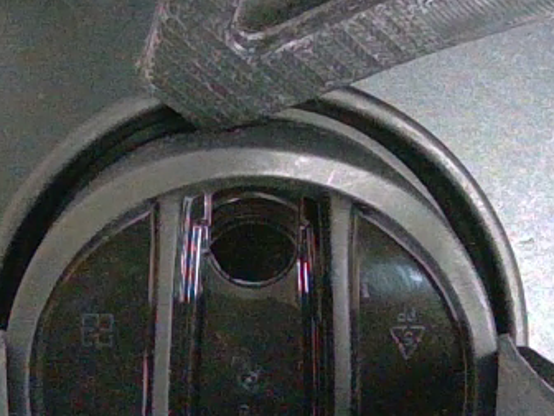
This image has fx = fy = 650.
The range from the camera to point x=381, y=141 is 4 in.
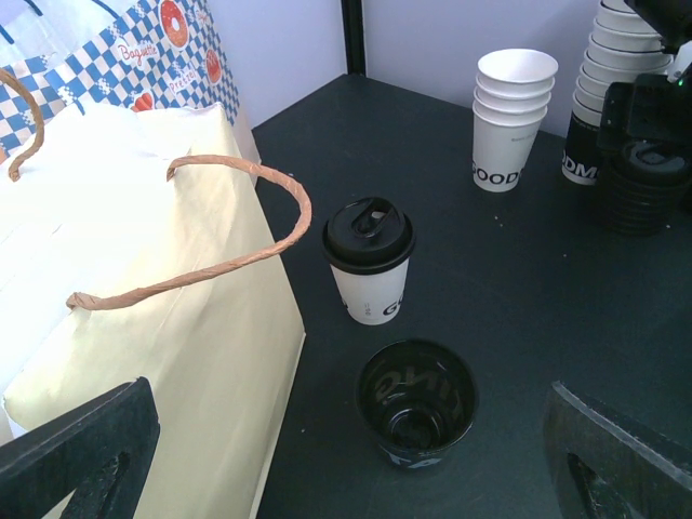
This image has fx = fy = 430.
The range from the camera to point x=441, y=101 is 30 in.
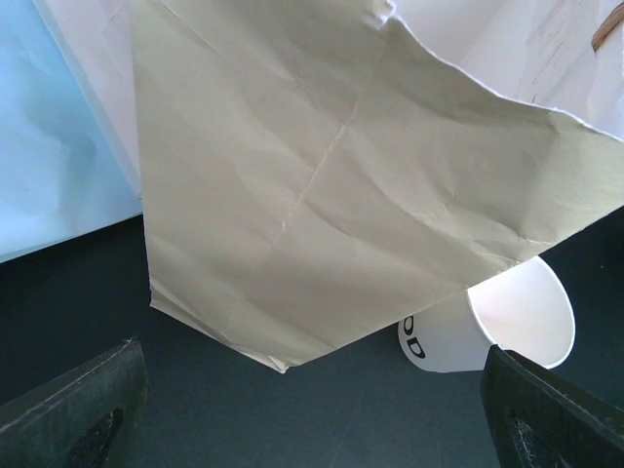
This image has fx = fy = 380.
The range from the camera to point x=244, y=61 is 3 in.
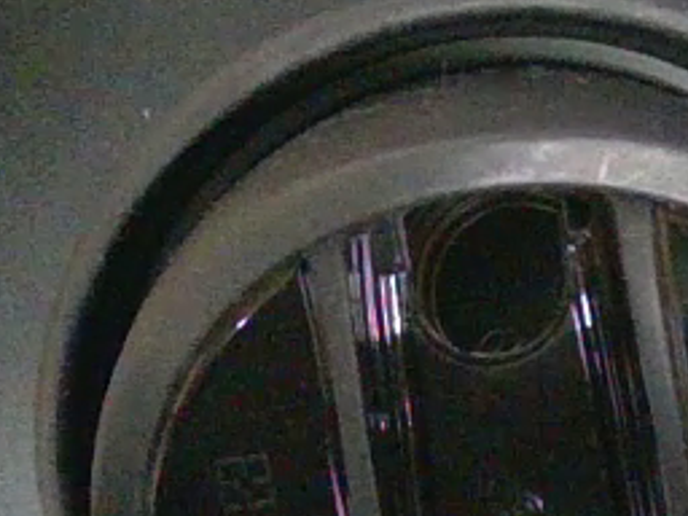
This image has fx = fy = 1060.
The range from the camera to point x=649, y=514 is 3 in.
